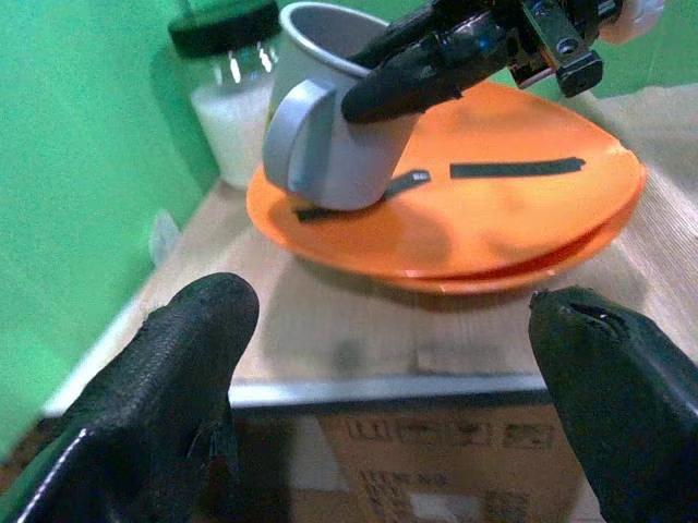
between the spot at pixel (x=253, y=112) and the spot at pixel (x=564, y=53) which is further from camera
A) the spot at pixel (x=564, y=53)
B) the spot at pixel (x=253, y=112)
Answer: B
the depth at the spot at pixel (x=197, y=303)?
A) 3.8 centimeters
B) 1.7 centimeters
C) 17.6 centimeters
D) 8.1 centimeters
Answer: D
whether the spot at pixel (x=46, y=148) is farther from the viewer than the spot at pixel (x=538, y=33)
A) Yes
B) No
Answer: A
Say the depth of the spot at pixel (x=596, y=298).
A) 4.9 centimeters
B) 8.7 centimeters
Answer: B
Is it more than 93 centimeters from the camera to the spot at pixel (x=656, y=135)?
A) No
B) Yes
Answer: A
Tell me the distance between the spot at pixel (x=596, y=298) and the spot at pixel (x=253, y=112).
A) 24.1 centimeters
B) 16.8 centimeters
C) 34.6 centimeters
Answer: C
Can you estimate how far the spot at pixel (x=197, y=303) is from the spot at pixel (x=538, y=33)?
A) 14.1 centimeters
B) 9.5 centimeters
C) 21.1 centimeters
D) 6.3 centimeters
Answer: A
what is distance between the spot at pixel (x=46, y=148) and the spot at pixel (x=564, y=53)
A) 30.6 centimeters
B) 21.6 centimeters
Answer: A
